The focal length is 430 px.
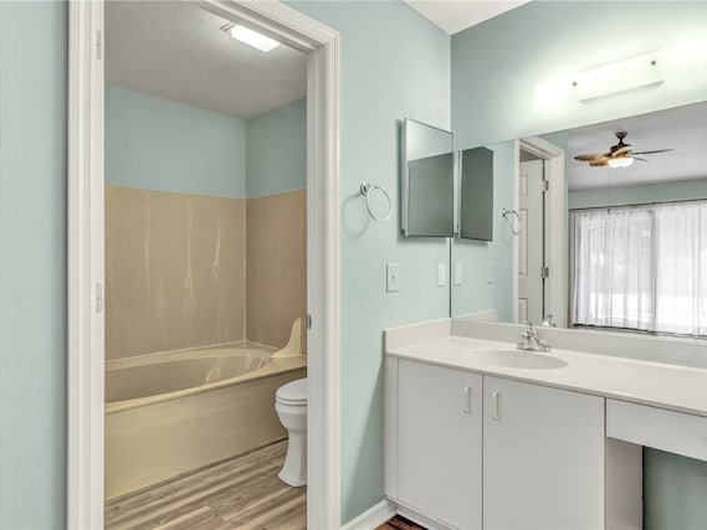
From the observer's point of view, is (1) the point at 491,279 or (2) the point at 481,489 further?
(1) the point at 491,279

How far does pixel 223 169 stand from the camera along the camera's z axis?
3.68 metres

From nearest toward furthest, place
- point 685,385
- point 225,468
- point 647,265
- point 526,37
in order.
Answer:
1. point 685,385
2. point 647,265
3. point 526,37
4. point 225,468

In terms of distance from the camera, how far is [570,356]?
74.0 inches

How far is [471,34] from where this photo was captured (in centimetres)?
234

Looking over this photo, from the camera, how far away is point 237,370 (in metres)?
3.45

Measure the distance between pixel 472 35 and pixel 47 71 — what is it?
203 cm

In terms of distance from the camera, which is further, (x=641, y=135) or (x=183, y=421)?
(x=183, y=421)

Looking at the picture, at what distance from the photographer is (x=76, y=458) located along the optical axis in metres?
1.10

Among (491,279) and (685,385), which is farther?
(491,279)

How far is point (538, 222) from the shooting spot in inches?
82.6

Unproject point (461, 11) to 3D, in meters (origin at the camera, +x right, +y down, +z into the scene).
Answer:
(0.55, -1.30, 2.20)

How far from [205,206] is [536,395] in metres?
2.93

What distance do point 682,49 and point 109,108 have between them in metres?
3.28

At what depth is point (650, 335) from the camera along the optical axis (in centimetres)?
175

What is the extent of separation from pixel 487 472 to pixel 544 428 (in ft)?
0.99

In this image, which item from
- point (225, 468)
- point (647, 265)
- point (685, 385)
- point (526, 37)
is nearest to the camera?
point (685, 385)

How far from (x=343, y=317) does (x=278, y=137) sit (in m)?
2.21

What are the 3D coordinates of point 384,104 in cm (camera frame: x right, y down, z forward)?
(15, -75, 201)

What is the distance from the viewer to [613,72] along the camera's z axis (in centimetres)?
185

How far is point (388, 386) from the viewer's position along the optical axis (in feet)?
6.57

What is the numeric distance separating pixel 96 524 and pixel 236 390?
1.59 meters

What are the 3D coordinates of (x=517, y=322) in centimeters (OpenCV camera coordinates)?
(82, 29, 216)
